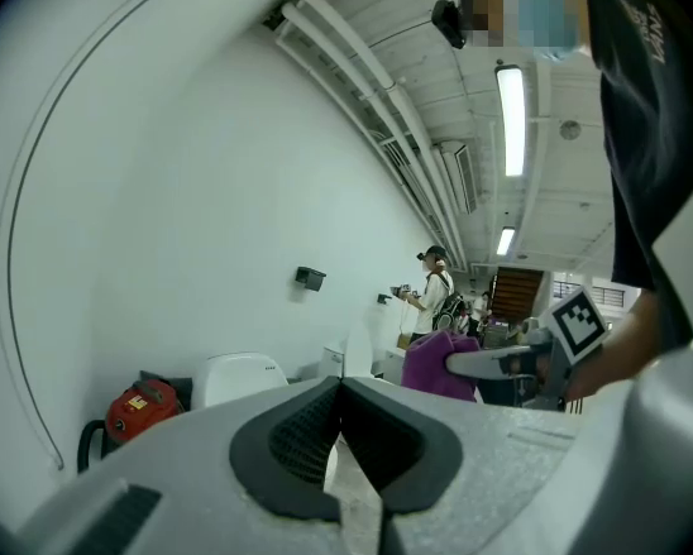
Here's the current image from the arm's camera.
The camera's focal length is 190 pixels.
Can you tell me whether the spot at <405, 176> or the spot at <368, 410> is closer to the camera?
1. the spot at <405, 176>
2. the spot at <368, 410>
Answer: 2. the spot at <368, 410>
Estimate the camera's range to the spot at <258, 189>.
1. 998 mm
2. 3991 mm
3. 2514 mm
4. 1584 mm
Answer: 1. 998 mm
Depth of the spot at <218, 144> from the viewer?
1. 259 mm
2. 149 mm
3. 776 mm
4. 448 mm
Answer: 3. 776 mm
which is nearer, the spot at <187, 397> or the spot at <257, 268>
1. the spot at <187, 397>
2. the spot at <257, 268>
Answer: 1. the spot at <187, 397>
